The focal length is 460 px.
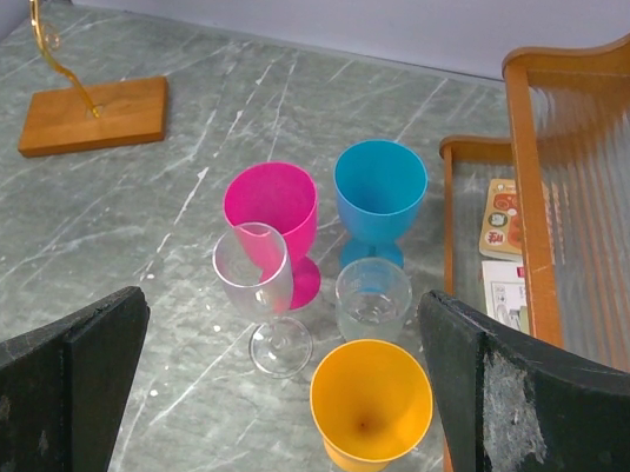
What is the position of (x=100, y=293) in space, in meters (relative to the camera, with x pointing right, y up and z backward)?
(-0.260, -0.070, -0.549)

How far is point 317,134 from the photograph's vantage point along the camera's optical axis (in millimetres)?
665

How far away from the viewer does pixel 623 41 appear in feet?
1.500

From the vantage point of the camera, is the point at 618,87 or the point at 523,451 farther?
the point at 618,87

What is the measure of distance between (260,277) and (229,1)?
1.944 ft

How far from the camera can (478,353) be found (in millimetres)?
105

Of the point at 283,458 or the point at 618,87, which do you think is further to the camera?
the point at 618,87

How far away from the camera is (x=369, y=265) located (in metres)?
0.436

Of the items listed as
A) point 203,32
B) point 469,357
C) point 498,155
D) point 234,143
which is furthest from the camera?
point 203,32

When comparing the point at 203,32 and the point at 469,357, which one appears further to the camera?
the point at 203,32

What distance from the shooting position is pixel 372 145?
43.7cm

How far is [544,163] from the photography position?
44.0 centimetres

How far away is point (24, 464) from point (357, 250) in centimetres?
49.4

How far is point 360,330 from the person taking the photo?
431 millimetres

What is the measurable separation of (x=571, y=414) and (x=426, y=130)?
24.67 inches

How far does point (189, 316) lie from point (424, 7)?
1.749 feet

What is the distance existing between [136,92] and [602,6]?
25.40 inches

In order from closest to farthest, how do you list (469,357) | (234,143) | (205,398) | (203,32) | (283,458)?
(469,357) → (283,458) → (205,398) → (234,143) → (203,32)

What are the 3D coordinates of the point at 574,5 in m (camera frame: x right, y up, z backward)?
(0.328, 0.293, -0.596)

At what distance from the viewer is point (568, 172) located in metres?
0.436

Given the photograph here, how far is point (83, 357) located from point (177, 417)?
1.363 feet

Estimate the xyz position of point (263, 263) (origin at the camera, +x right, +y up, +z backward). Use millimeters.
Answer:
(-40, -21, -357)

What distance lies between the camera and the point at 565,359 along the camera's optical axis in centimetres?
9.1
